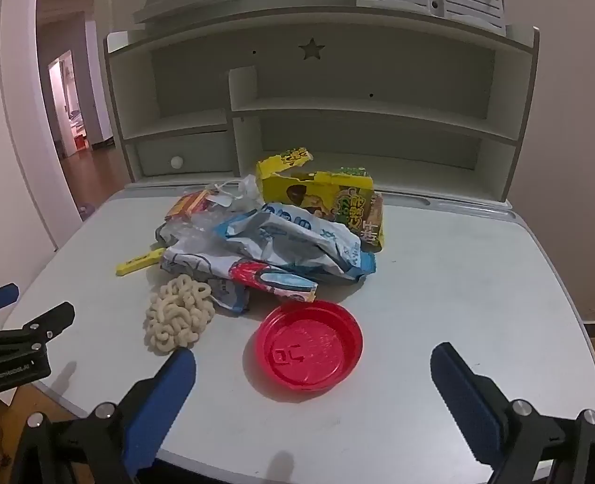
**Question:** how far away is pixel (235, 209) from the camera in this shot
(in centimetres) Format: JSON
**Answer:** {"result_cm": 32}

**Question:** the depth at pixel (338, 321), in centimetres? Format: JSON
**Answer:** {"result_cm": 24}

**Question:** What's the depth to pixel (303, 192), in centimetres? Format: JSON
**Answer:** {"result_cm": 29}

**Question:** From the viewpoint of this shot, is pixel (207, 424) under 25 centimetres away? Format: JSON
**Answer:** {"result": true}

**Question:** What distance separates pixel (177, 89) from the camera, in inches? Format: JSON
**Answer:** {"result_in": 22}

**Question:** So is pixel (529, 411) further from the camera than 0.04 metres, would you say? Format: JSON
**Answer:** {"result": true}

